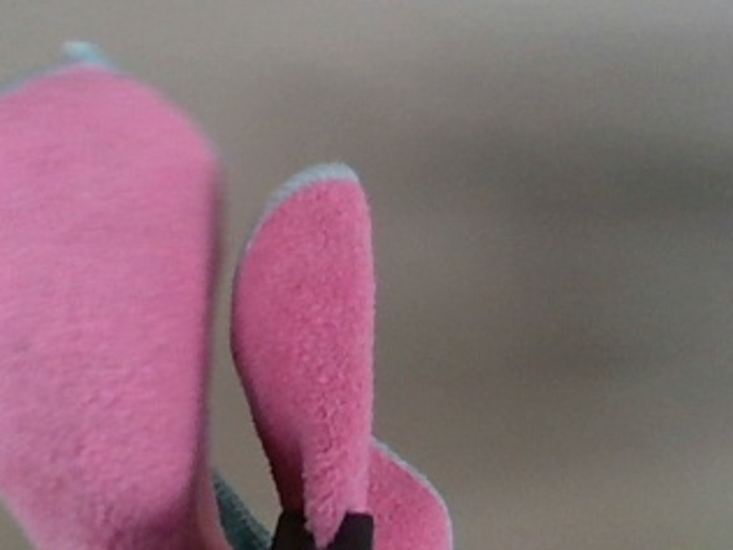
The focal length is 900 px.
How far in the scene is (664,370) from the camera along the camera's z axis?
0.58 m

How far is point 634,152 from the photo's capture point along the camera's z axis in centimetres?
51.7

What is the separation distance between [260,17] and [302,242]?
0.30m

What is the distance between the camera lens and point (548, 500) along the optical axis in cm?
59.2

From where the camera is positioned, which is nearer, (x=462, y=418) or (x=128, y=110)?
(x=128, y=110)

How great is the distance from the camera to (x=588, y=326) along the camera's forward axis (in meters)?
0.55

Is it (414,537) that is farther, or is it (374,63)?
(374,63)

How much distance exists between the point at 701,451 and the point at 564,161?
0.781 feet

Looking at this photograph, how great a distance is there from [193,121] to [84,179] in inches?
10.96

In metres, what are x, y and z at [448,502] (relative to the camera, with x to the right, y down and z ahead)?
(0.052, 0.144, 0.572)

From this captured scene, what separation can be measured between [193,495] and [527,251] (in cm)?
38.8

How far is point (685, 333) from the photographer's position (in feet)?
1.87

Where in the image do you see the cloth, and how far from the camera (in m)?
(73, 339), 0.170 m

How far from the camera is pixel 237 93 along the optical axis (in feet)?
1.50

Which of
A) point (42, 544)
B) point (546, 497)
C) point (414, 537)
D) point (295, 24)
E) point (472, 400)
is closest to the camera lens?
point (42, 544)

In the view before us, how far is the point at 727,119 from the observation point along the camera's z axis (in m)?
0.52

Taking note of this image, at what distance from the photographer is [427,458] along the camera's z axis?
559 millimetres

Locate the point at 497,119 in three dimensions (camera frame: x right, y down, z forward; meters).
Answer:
(0.072, -0.085, 0.492)
